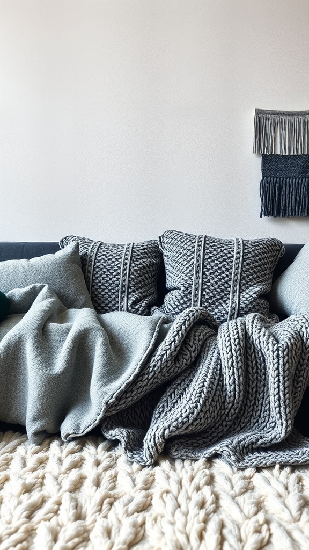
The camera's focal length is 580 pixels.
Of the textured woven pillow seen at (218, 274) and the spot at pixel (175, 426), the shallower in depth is the spot at pixel (175, 426).
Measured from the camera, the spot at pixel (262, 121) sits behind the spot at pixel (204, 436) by 3 ft.
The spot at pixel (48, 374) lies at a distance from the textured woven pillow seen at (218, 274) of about 3 ft.
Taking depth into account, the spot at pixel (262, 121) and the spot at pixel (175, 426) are 6 ft apart.
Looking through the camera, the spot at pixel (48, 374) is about 6 ft away.
